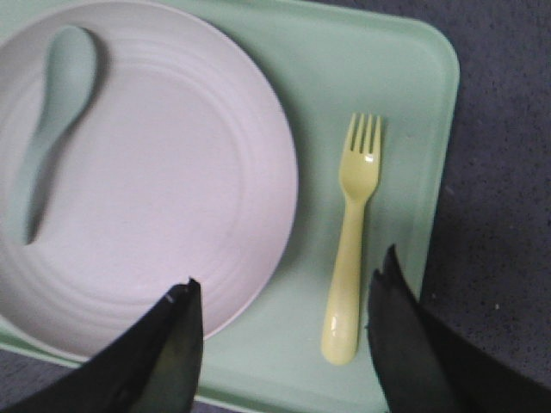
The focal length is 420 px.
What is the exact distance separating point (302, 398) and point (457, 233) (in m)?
0.146

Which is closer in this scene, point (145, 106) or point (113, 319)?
point (113, 319)

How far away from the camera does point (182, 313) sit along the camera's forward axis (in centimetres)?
9.7

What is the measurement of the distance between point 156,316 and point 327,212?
200 millimetres

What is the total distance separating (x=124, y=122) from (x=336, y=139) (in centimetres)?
14.7

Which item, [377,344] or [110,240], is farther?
[110,240]

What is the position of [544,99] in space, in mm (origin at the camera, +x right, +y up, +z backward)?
(179, 64, -281)

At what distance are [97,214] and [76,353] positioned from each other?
8.9 centimetres

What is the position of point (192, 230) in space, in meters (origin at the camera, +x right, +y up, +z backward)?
(-0.054, -0.023, -0.287)

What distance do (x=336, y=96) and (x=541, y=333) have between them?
0.200 meters

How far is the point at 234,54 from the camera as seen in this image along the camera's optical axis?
289 millimetres

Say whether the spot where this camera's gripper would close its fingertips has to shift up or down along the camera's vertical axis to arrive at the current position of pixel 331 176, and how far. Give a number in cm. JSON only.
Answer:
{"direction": "up", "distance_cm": 4.5}

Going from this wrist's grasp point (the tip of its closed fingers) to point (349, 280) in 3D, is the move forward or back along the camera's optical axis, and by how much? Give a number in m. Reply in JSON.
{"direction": "forward", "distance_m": 0.157}

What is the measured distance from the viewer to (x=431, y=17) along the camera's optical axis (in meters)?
0.291

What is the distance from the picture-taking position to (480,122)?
283 millimetres

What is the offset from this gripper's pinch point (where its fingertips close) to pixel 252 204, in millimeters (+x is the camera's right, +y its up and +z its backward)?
(-17, 27, -170)

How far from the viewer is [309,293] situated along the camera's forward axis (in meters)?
0.279

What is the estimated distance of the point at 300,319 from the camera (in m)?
0.278

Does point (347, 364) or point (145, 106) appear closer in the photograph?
point (347, 364)

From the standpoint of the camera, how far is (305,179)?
0.286 metres

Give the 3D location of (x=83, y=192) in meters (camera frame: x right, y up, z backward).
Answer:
(-0.130, 0.003, -0.293)

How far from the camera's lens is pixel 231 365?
0.914 ft

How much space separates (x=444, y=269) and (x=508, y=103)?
118mm

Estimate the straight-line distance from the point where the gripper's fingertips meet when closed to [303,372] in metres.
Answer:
0.179

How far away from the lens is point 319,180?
0.285m
